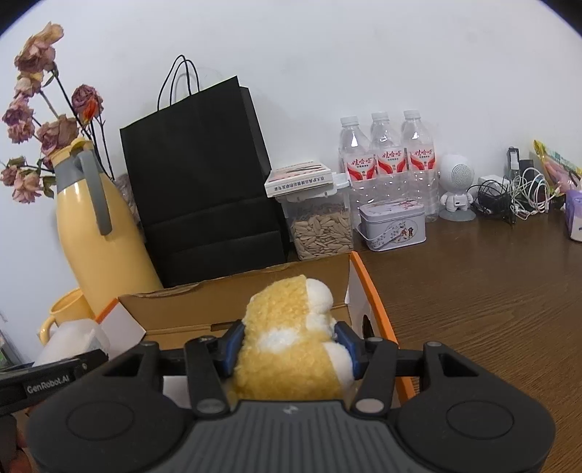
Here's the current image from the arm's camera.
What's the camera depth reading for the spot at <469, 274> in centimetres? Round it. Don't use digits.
Thirty-one centimetres.

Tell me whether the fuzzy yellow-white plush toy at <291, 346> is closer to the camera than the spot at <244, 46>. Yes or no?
Yes.

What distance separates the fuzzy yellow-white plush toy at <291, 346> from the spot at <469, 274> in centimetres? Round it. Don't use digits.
Thirty-two centimetres.

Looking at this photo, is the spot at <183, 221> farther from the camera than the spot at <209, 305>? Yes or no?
Yes.

